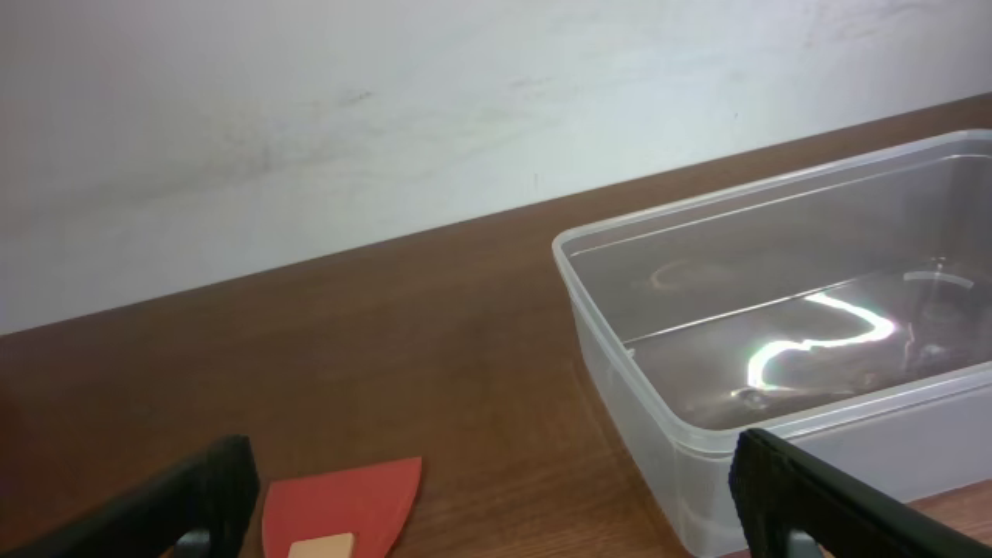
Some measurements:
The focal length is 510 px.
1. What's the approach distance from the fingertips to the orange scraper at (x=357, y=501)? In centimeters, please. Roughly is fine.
13 cm
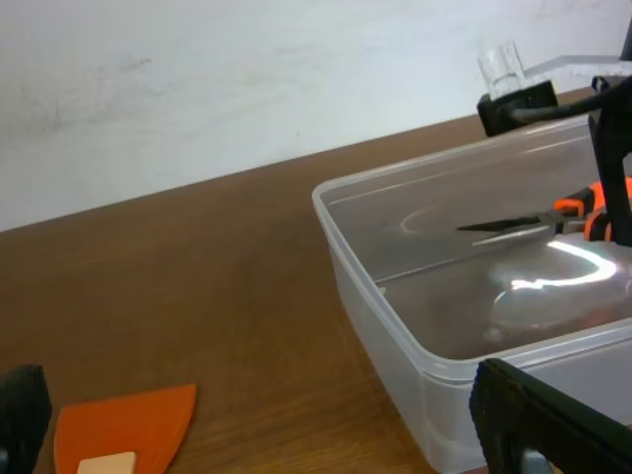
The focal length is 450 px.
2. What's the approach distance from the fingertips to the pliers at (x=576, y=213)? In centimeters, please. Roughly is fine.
21 cm
